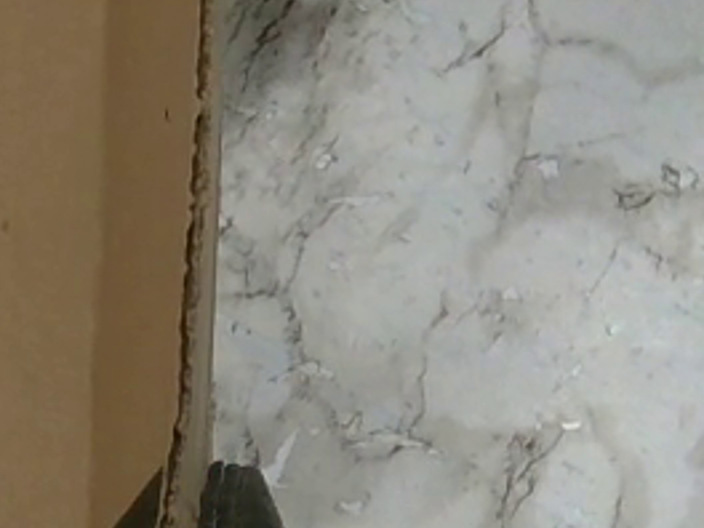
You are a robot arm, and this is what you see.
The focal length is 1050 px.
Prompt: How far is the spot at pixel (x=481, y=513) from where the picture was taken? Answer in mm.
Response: It's about 318 millimetres away.

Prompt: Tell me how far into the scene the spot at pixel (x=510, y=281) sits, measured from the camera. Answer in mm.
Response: I'd say 337 millimetres.

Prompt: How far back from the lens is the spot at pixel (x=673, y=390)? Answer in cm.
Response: About 33.7 centimetres.

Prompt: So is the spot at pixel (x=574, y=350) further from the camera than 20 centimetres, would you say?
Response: Yes

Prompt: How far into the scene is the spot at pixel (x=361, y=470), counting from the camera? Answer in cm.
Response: Looks like 31.4 centimetres.

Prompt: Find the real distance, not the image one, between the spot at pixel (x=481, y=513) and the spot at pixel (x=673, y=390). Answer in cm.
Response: 7.4 centimetres or so.

